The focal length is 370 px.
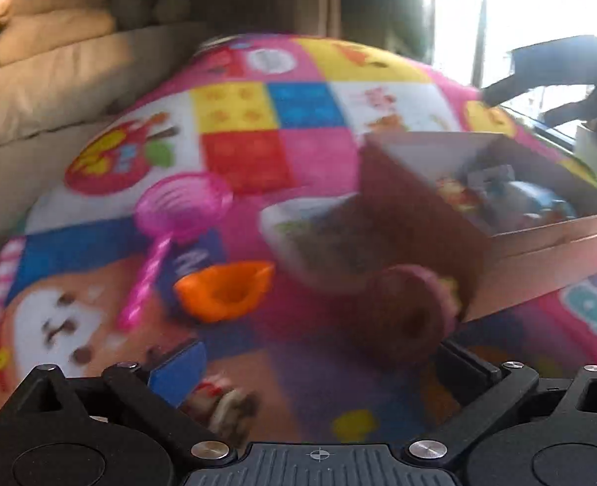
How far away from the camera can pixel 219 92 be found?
446 mm

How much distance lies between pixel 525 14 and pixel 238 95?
8.374 feet

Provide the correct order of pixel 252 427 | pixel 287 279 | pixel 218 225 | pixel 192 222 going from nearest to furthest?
1. pixel 252 427
2. pixel 287 279
3. pixel 192 222
4. pixel 218 225

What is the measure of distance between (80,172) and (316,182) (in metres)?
0.265

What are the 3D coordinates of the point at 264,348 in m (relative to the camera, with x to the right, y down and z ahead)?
(-0.021, 0.063, 0.215)

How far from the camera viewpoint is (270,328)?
0.229 metres

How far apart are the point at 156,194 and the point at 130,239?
0.047 m

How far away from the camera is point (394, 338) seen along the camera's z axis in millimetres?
202

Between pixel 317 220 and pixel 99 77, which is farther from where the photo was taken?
pixel 99 77

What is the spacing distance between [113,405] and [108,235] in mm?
266

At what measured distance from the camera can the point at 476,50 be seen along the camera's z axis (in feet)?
7.604

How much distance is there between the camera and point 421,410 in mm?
176

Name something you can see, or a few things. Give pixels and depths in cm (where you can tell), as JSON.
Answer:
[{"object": "pink cardboard box", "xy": [560, 242], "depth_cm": 21.5}, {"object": "brown ring-shaped toy", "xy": [404, 313]}, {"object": "colourful cartoon-print mat", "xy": [238, 158], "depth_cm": 39.9}]

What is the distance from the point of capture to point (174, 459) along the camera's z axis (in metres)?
0.061

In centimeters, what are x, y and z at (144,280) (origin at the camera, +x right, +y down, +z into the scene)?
(-10.8, 2.6, 24.4)

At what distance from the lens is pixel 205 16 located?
1.093m

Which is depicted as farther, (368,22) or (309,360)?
(368,22)

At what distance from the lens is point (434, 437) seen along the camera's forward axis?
63mm
